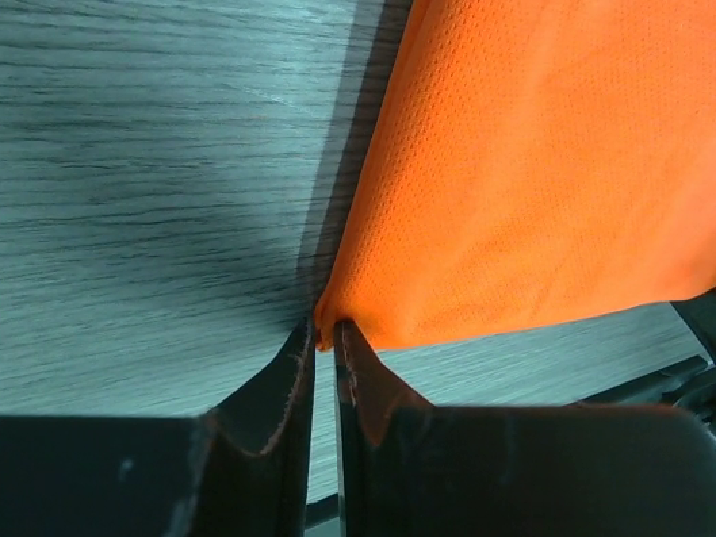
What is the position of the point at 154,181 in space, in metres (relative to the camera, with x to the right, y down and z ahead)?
(-0.040, -0.017, 0.102)

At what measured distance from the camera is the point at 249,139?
0.350ft

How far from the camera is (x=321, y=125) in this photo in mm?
113

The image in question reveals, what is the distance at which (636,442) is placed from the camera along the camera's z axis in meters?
0.034

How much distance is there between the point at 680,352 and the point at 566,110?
27.2cm

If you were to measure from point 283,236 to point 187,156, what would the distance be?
3.2cm

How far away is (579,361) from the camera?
0.270 metres

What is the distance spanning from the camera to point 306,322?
135mm

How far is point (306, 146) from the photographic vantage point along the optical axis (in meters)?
0.114

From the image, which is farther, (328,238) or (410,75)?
(328,238)

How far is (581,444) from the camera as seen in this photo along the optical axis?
3.3cm

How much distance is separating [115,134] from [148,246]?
26 millimetres

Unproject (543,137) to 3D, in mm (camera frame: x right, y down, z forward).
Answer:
(50, -35, 144)

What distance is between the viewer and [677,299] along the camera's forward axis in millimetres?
248

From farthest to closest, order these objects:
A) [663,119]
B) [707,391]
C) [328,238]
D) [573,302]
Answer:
[707,391]
[573,302]
[663,119]
[328,238]

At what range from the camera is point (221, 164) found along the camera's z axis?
0.350 feet

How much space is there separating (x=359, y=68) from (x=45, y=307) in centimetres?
8.1

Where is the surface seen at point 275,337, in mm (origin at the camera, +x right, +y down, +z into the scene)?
(-23, 19, 146)

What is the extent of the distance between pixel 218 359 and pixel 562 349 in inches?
6.76

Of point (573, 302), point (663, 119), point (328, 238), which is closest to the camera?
point (328, 238)

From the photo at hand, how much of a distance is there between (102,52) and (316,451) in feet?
0.499

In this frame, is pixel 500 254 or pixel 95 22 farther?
pixel 500 254
